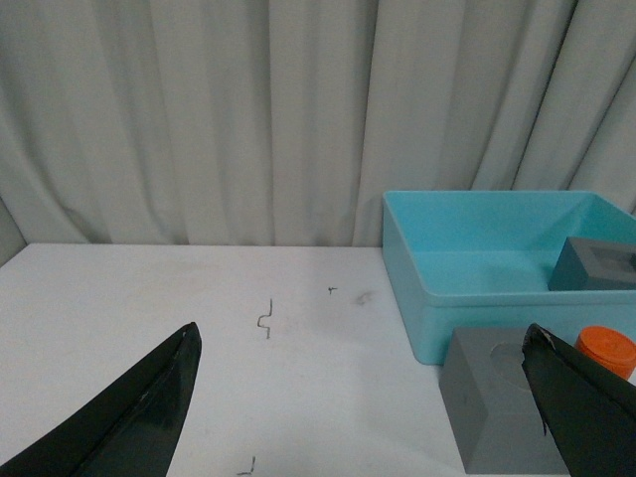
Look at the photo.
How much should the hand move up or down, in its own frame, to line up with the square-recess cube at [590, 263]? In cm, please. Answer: It's 17.0 centimetres down in the gripper's frame.
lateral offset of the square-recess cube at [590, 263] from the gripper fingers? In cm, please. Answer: Maybe 29.7 centimetres to the right.
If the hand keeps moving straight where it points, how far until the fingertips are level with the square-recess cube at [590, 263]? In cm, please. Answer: 29.2 centimetres along the approach axis.
